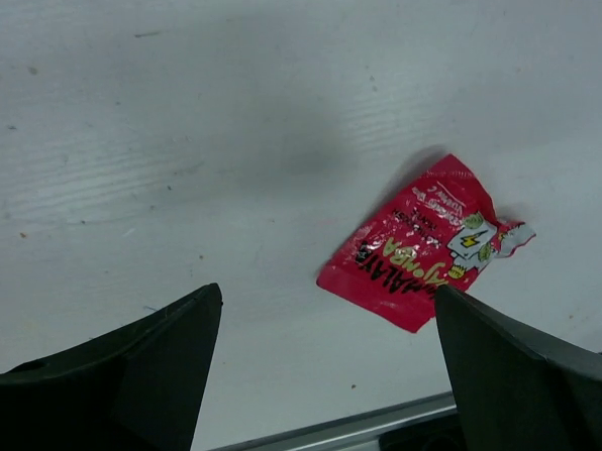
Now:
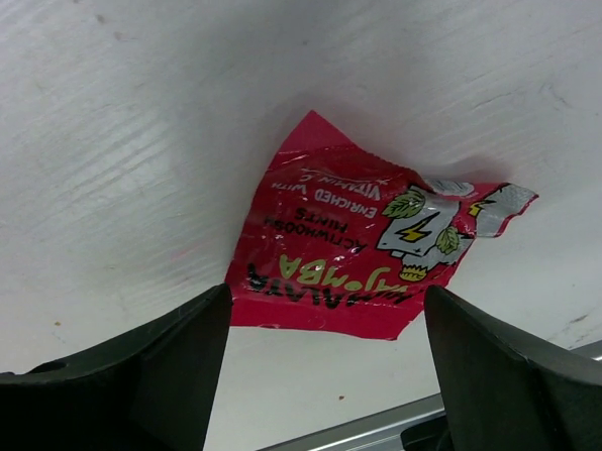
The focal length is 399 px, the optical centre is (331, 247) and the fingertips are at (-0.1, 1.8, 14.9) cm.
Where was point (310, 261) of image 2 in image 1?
[404, 246]
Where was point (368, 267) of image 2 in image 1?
[433, 260]
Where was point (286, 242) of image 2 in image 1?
[397, 229]
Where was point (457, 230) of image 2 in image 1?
[492, 245]
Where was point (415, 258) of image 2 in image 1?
[462, 260]
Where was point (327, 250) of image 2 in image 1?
[417, 241]
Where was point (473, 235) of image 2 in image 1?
[497, 252]
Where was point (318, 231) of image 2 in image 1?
[418, 226]
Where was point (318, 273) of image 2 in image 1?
[404, 257]
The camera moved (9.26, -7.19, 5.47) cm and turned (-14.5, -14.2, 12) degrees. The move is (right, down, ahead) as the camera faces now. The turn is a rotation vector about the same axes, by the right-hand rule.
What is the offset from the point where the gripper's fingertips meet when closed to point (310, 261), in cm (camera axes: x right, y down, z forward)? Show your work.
Same point in image 1: (404, 246)
Lens distortion: small
Corrected for the turn = (404, 246) rotated by (14.5, 14.2, -12) degrees = (505, 110)
Disparity in x = 505 − 310 = 195 px
Pixels from centre = 505 − 331 = 174 px
Depth = (focal length × move right − pixels from centre × move ahead) ÷ disparity = (399 × 9.26 − 174 × 5.47) ÷ 195 = (3694.74 − 951.78) ÷ 195 = 2742.96 ÷ 195 = 14.1 cm
Right of the camera = (x − centre x) × depth ÷ focal length = (310 − 331) × 14.1 ÷ 399 = -0.7 cm
Down from the camera = (y − centre y) × depth ÷ focal length = (261 − 247) × 14.1 ÷ 399 = 0.5 cm
From the fingertips = (right, down, depth) − fingertips = (-0.7, 0.5, 14.1) − (-0.1, 1.8, 14.9) = (-0.6, -1.3, -0.8) cm
Between the fingers? maybe
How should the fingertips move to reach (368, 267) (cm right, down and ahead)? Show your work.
Same point in image 1: (433, 260)
Lens distortion: small
Corrected for the turn = (433, 260) rotated by (14.5, 14.2, -12) degrees = (542, 117)
Disparity in x = 542 − 368 = 174 px
Pixels from centre = 542 − 331 = 211 px
Depth = (focal length × move right − pixels from centre × move ahead) ÷ disparity = (399 × 9.26 − 211 × 5.47) ÷ 174 = (3694.74 − 1154.17) ÷ 174 = 2540.57 ÷ 174 = 14.6 cm
Right of the camera = (x − centre x) × depth ÷ focal length = (368 − 331) × 14.6 ÷ 399 = 1.4 cm
Down from the camera = (y − centre y) × depth ÷ focal length = (267 − 247) × 14.6 ÷ 399 = 0.7 cm
From the fingertips = (right, down, depth) − fingertips = (1.4, 0.7, 14.6) − (-0.1, 1.8, 14.9) = (1.5, -1.1, -0.3) cm
Between the fingers? maybe
